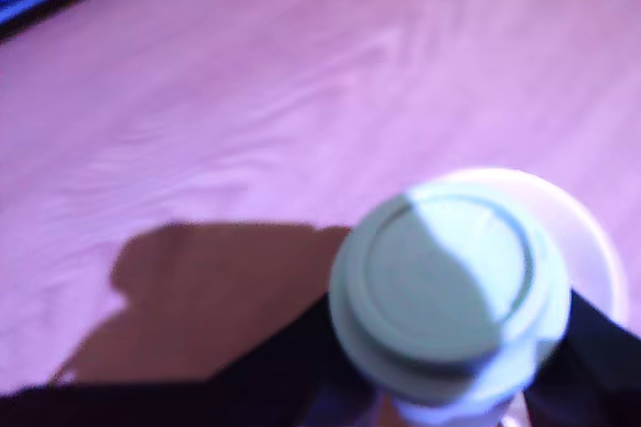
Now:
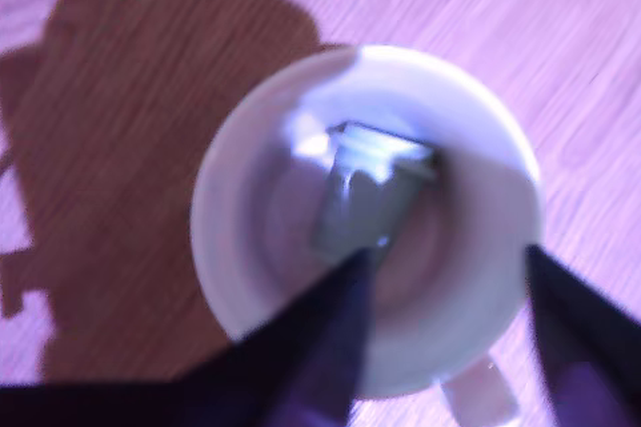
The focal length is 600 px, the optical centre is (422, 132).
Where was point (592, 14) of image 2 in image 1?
out of view
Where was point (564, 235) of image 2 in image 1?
hidden
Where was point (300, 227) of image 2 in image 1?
hidden
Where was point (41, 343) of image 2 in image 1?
hidden
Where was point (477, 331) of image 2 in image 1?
hidden
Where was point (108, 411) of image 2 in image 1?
on the gripper
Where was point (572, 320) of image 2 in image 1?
on the gripper
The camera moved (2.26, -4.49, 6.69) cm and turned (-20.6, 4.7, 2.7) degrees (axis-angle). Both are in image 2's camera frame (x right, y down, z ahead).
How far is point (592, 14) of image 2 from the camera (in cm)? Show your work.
Same point in image 1: out of view, so can't triangulate
Depth ≈ 25.1 cm
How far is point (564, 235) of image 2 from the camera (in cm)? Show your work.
Same point in image 1: hidden, so can't triangulate
Depth ≈ 23.2 cm
